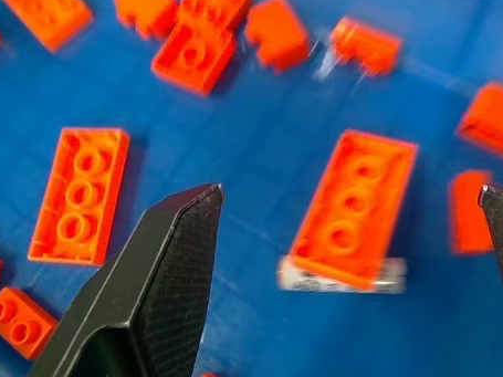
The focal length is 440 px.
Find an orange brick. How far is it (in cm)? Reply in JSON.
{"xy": [72, 233], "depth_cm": 19.8}
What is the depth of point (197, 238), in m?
0.082
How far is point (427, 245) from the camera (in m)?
0.176
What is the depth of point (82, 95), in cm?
22.7
